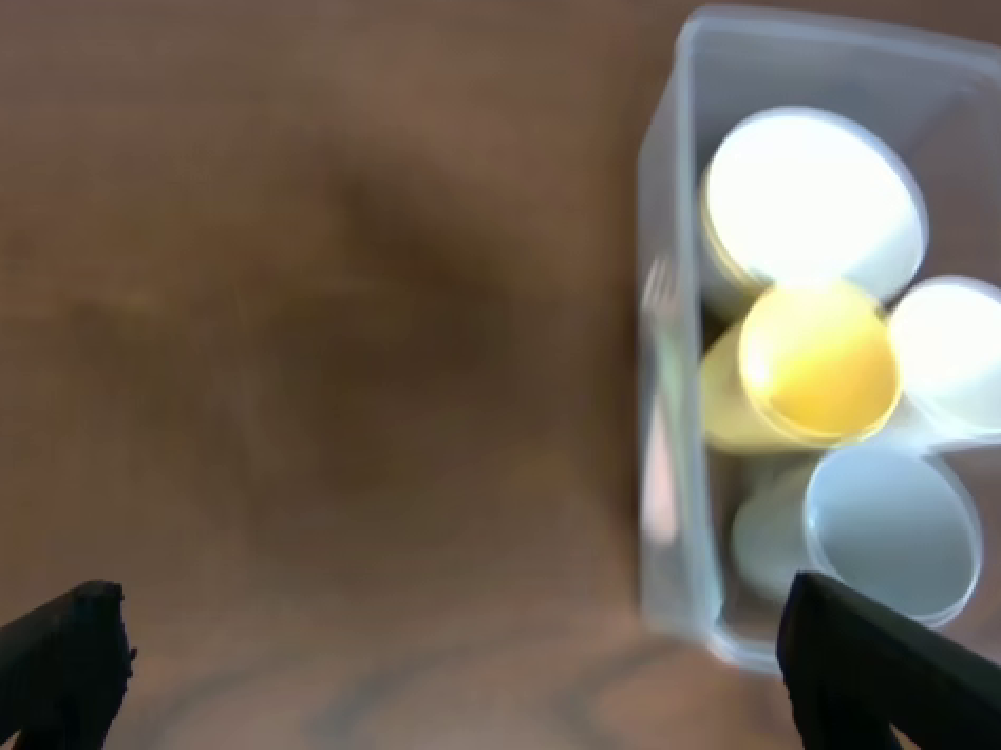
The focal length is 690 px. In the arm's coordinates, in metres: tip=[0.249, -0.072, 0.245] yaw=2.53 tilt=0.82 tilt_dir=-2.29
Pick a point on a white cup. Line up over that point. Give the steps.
White cup: pixel (864, 518)
Spot straight below the gripper: (379, 621)
Gap right in the image ≈ 0.233 m
Gap up in the image ≈ 0.047 m
Image right, in the arm's axes = (cos(yaw), sin(yaw)) = (cos(2.53), sin(2.53)) = (-0.819, 0.574)
Image up, in the arm's axes = (-sin(yaw), cos(yaw)) = (-0.574, -0.819)
Move = gap right × image right + gap up × image up = 0.233 × (-0.819, 0.574) + 0.047 × (-0.574, -0.819) = (-0.218, 0.095) m
Goal = tip + move = (0.249, -0.072) + (-0.218, 0.095) = (0.031, 0.023) m
Length of the move = √((-0.218)² + 0.095²) = 0.238 m
Lined up to begin with (within 0.02 m)? 0.238 ≥ 0.02, so no
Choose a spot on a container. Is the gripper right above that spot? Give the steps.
Container: pixel (930, 87)
Spot straight below the gripper: (379, 621)
Gap right in the image ≈ 0.292 m
Gap up in the image ≈ 0.278 m
Image right, in the arm's axes = (cos(yaw), sin(yaw)) = (cos(2.53), sin(2.53)) = (-0.819, 0.574)
Image up, in the arm's axes = (-sin(yaw), cos(yaw)) = (-0.574, -0.819)
Move = gap right × image right + gap up × image up = 0.292 × (-0.819, 0.574) + 0.278 × (-0.574, -0.819) = (-0.399, -0.060) m
Goal = tip + move = (0.249, -0.072) + (-0.399, -0.060) = (-0.150, -0.132) m
Length of the move = √((-0.399)² + (-0.060)²) = 0.403 m
Lined up (within 0.02 m)? 0.403 ≥ 0.02, so no
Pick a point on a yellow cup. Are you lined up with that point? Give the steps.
Yellow cup: pixel (799, 366)
Spot straight below the gripper: (379, 621)
Gap right in the image ≈ 0.192 m
Gap up in the image ≈ 0.114 m
Image right, in the arm's axes = (cos(yaw), sin(yaw)) = (cos(2.53), sin(2.53)) = (-0.819, 0.574)
Image up, in the arm's axes = (-sin(yaw), cos(yaw)) = (-0.574, -0.819)
Move = gap right × image right + gap up × image up = 0.192 × (-0.819, 0.574) + 0.114 × (-0.574, -0.819) = (-0.223, 0.017) m
Goal = tip + move = (0.249, -0.072) + (-0.223, 0.017) = (0.026, -0.055) m
Length of the move = √((-0.223)² + 0.017²) = 0.224 m
Lined up (within 0.02 m)? 0.224 ≥ 0.02, so no
